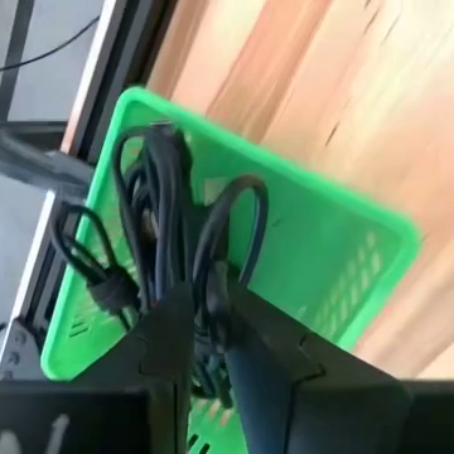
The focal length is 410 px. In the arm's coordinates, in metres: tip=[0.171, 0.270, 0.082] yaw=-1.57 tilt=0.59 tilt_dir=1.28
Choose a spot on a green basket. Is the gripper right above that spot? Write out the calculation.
Green basket: at (341, 244)
Going straight down, the gripper lands at: (303, 241)
Error right in the picture ≈ 0.016 m
Error up in the picture ≈ 0.001 m
Picture right, in the arm's axes = (cos(yaw), sin(yaw)) = (cos(-1.57), sin(-1.57)) = (0.001, -1.000)
Picture up, in the arm's axes = (-sin(yaw), cos(yaw)) = (1.000, 0.001)
Move = error right × picture right + error up × picture up = 0.016 × (0.001, -1.000) + 0.001 × (1.000, 0.001) = (0.001, -0.016) m
Goal = tip + move = (0.171, 0.270) + (0.001, -0.016) = (0.172, 0.254) m
Length of the move = √(0.001² + (-0.016)²) = 0.016 m
Lined up (within 0.02 m)? 0.016 < 0.02, so yes
